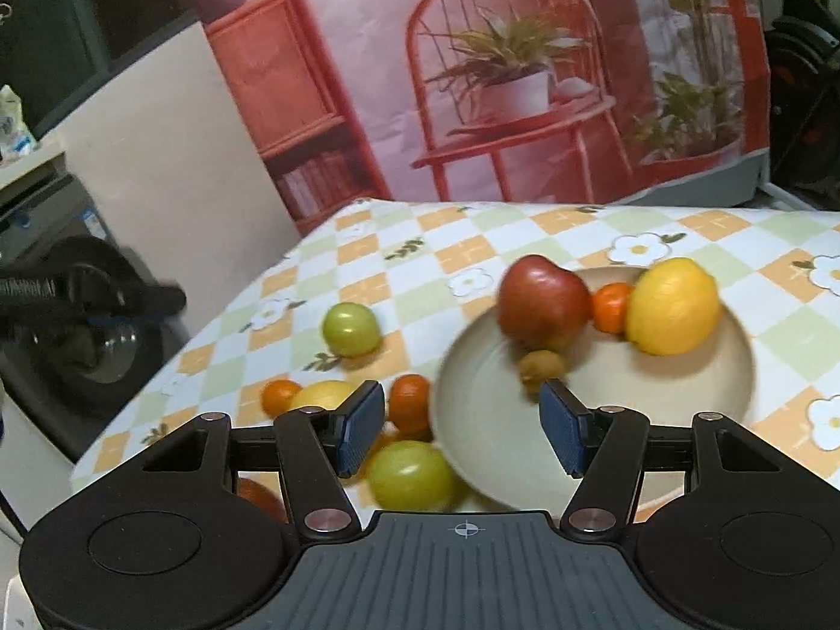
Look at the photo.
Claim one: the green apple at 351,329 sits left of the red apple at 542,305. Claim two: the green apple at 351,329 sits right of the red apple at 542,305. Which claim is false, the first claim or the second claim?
the second claim
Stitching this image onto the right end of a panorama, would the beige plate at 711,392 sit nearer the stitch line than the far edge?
no
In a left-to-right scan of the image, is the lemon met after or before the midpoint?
after
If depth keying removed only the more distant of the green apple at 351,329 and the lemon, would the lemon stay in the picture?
yes
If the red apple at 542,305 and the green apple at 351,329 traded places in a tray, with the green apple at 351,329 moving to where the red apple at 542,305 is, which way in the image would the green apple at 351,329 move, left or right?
right
